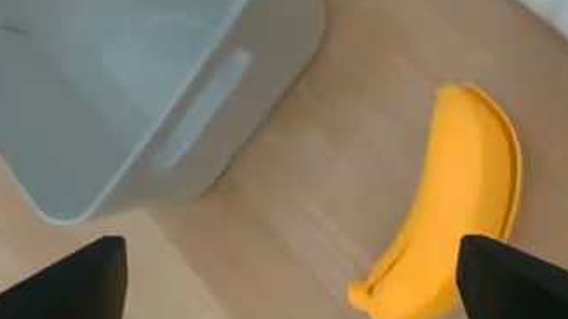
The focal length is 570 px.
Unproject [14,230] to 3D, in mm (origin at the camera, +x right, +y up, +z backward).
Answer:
(-166, -44, -335)

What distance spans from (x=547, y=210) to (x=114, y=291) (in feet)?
0.572

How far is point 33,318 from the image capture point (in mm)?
69

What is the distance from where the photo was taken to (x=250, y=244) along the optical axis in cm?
26.7

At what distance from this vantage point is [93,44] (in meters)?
0.313

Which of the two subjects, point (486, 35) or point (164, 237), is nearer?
point (486, 35)

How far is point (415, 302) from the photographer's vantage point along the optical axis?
21.1 centimetres

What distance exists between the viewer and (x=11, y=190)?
338 millimetres

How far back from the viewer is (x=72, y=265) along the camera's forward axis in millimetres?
88

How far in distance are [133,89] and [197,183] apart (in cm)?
8.3

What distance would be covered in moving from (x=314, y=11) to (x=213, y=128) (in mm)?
63

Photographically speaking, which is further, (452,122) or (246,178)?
(246,178)

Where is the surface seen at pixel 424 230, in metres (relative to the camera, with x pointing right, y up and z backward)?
(0.051, -0.026, -0.210)

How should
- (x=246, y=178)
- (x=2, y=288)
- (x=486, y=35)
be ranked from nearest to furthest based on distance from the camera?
1. (x=486, y=35)
2. (x=246, y=178)
3. (x=2, y=288)

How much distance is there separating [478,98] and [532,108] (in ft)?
0.072

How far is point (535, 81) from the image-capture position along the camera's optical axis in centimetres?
21.9

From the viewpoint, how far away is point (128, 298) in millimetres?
296

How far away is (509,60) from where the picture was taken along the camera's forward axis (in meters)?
0.223

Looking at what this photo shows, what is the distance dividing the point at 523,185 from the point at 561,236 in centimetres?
2.2

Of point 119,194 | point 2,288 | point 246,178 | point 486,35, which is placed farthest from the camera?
point 2,288

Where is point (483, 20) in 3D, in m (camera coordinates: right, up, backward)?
(0.078, 0.055, -0.228)

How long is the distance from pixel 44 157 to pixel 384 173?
149 millimetres

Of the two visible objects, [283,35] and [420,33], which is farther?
[420,33]
